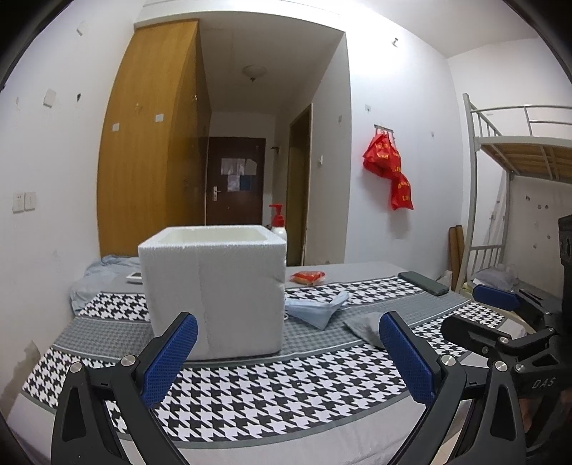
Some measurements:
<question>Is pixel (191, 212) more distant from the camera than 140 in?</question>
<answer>no</answer>
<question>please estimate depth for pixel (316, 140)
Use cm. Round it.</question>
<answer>Maybe 200 cm.</answer>
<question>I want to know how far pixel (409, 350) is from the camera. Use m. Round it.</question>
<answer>The depth is 0.07 m.</answer>
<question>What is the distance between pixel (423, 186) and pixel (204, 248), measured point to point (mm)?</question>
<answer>They're about 2031 mm apart.</answer>
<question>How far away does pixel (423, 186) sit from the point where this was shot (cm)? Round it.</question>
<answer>About 167 cm.</answer>
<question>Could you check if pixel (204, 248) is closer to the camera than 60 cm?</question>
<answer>yes</answer>
